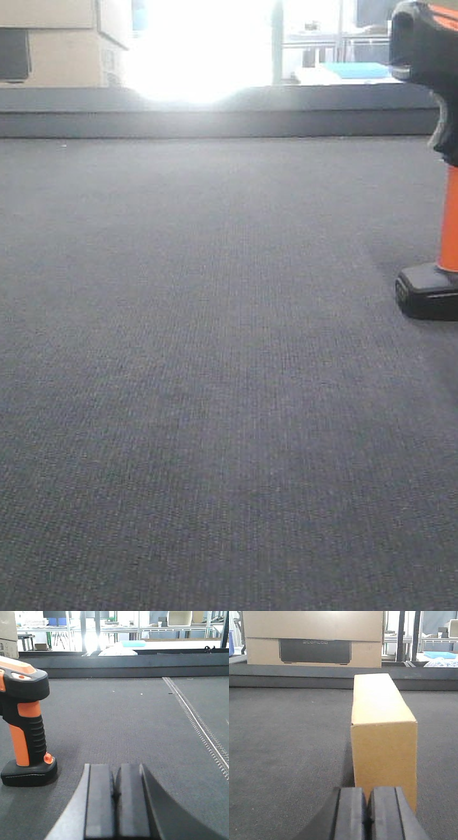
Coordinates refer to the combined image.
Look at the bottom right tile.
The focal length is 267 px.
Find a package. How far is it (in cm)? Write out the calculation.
Location: (382, 737)
Edges: (351, 743), (416, 743)
Size in pixels = 416 - 351 = 65 px
Real size ≈ 5.6 cm
Distance = focal length · real size / size in pixels = 267 · 5.6 / 65 = 23.0 cm
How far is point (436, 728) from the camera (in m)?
0.612
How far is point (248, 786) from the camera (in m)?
0.389
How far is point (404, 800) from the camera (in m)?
0.106
